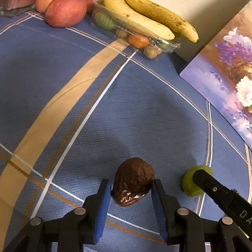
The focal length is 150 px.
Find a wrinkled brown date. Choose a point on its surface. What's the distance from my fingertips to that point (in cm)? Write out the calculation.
Where the fingertips would meet: at (128, 182), depth ≈ 13.1 cm
Wrinkled brown date: at (133, 184), depth ≈ 11.2 cm
Ahead = object depth - fingertip depth = 11.2 - 13.1 = -1.9 cm
Right of the fingertips ≈ 0.4 cm
Down from the fingertips ≈ -0.3 cm
Straight-line distance = √(ahead² + right² + down²) = √((-1.9)² + 0.4² + (-0.3)²) = 2.0 cm
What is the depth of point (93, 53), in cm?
19.4
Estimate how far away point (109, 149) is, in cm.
15.7
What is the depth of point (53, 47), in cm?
16.7
